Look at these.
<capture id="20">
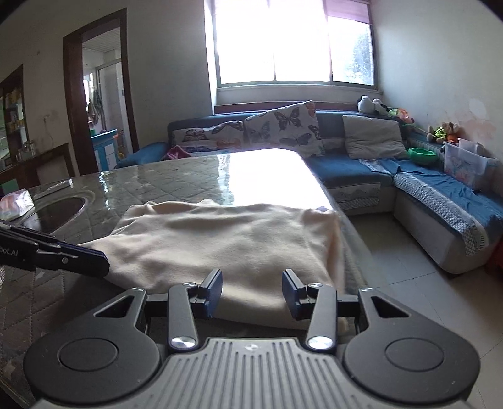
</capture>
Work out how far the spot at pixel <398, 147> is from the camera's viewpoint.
approximately 1.69 m
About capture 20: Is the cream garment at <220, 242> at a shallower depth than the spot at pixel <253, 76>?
yes
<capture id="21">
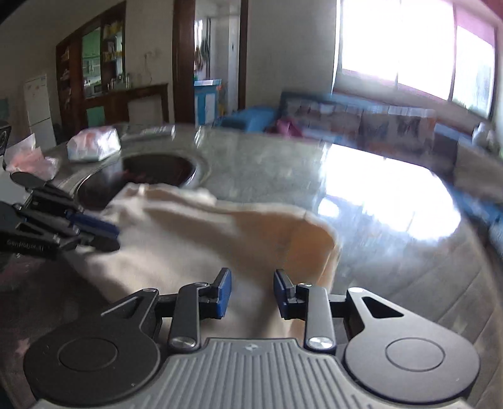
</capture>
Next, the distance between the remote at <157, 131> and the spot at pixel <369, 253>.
approximately 0.61 m
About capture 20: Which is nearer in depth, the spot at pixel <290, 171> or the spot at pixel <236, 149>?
the spot at pixel <290, 171>
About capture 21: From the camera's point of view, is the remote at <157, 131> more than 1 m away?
no
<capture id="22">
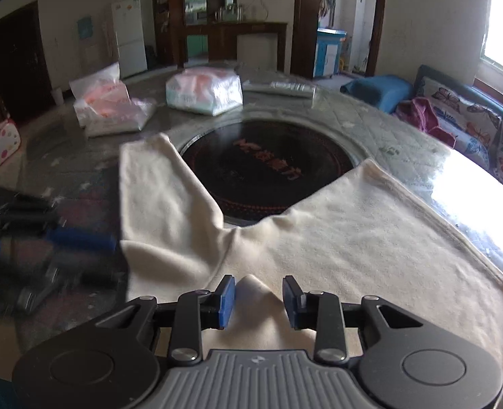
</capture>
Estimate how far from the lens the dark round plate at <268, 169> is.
approximately 0.30 m
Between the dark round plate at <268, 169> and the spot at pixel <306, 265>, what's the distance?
approximately 0.14 m
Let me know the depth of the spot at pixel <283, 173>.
approximately 0.30 m
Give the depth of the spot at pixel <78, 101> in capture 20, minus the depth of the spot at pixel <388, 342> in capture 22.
1.81 m
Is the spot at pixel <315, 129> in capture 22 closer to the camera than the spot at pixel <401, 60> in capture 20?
yes
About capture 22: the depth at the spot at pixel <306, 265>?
approximately 0.19 m
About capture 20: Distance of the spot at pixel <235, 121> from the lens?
approximately 1.83 m
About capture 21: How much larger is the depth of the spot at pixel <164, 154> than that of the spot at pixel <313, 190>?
approximately 0.13 m
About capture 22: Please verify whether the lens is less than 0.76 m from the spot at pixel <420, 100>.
no
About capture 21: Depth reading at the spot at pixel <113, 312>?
approximately 0.07 m
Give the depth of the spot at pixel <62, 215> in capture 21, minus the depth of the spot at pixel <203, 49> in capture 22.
-3.20 m
